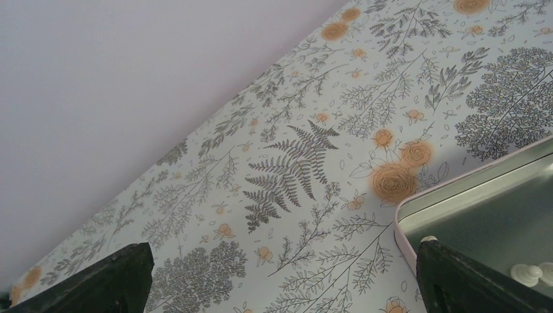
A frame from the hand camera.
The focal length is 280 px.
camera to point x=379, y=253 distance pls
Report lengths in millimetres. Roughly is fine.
261 mm

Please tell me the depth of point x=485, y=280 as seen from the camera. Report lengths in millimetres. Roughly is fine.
65 mm

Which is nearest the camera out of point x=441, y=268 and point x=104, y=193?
point x=441, y=268

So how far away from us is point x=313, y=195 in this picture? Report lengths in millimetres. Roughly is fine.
312 mm

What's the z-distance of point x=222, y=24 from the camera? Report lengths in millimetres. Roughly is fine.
369 mm

